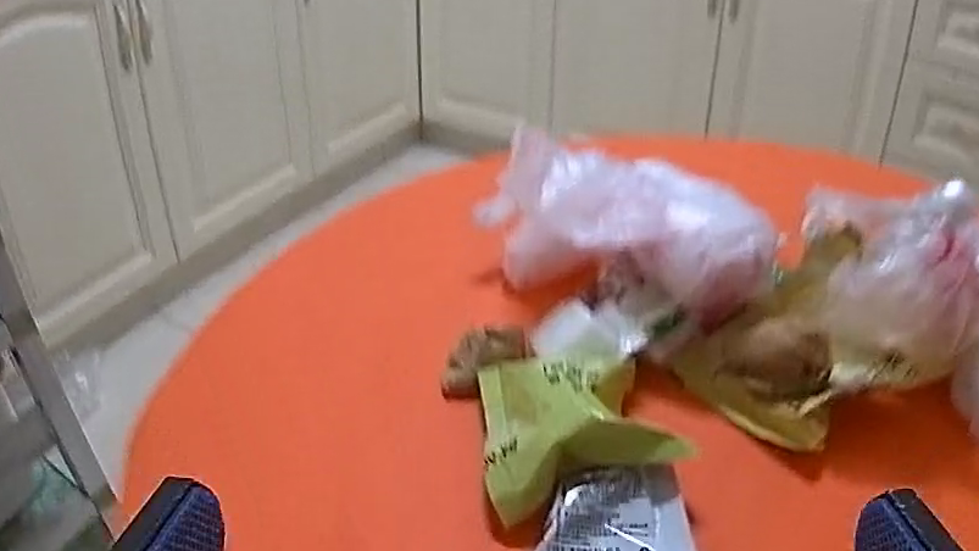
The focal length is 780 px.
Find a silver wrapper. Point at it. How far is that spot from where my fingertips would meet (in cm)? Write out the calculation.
Where the fingertips would meet: pixel (542, 487), depth ≈ 13.1 cm
Silver wrapper: pixel (610, 544), depth ≈ 30.7 cm
Forward = object depth - fingertip depth = 30.7 - 13.1 = 17.6 cm
Right of the fingertips ≈ 2.7 cm
Down from the fingertips ≈ 7.2 cm
Straight-line distance = sqrt(forward^2 + right^2 + down^2) = sqrt(17.6^2 + 2.7^2 + 7.2^2) = 19.2 cm
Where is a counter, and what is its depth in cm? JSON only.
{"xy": [628, 7], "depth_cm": 180.7}
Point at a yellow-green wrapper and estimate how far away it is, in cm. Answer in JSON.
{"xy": [543, 422], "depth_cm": 33.5}
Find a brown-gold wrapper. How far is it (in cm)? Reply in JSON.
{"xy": [774, 373], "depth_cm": 38.5}
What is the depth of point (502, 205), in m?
0.49
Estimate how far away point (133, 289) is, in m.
1.53
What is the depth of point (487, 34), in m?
2.03
